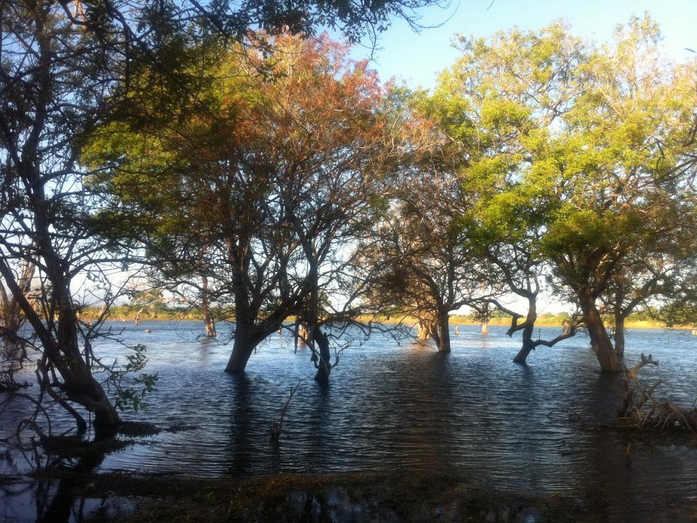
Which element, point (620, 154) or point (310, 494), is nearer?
point (310, 494)

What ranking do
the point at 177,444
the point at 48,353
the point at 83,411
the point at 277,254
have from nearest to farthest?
the point at 48,353 < the point at 177,444 < the point at 83,411 < the point at 277,254

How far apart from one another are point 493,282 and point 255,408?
1498cm

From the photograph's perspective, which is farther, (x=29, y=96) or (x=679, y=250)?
(x=679, y=250)

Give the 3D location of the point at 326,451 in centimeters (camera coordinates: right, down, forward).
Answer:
(-43, 382, 1296)

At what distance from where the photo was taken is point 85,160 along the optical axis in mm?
13346

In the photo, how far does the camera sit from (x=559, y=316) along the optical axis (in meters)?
74.0

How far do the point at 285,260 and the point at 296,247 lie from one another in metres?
1.00

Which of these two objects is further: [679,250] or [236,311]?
[679,250]

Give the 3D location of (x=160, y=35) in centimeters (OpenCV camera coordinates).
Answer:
(-259, -310, 886)

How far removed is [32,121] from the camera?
957 centimetres

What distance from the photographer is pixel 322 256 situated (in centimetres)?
2203

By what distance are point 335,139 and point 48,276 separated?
1206 cm

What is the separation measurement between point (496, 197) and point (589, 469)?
14208 millimetres

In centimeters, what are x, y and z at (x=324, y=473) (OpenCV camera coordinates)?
(-41, 361, 1098)

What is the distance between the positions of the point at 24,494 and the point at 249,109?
1396 cm

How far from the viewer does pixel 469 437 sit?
48.0ft

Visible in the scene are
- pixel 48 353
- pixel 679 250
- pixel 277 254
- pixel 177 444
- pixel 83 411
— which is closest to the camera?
pixel 48 353

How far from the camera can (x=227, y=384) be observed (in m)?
23.9

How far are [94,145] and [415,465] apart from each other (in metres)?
9.09

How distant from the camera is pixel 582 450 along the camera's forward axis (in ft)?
42.5

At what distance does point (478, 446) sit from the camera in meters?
13.7

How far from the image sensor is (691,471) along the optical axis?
36.1 feet
